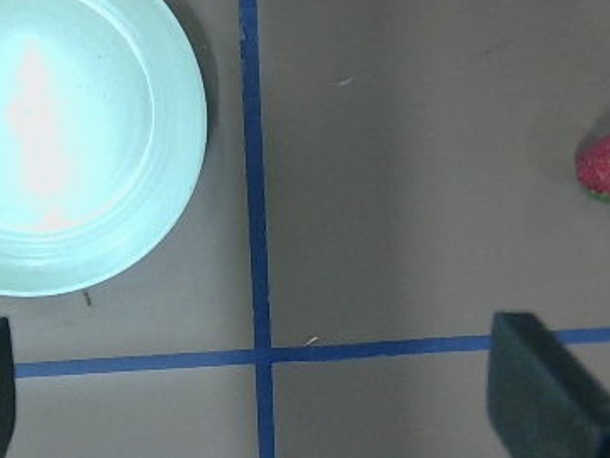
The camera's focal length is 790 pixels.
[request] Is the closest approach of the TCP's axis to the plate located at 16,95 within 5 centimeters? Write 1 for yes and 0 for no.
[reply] 0
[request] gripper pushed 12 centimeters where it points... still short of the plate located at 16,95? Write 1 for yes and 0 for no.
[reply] 1
